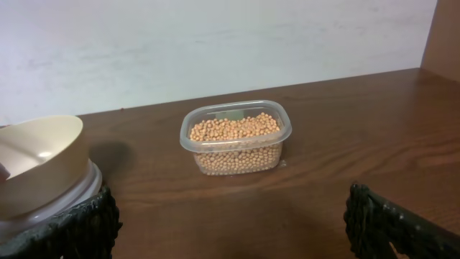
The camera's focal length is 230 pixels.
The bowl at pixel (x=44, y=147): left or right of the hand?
Left.

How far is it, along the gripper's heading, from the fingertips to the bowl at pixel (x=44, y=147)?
I'd say 0.253 m.

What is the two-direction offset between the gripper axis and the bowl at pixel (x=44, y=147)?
It's 0.299 m to the left and 0.111 m down in the gripper's frame.

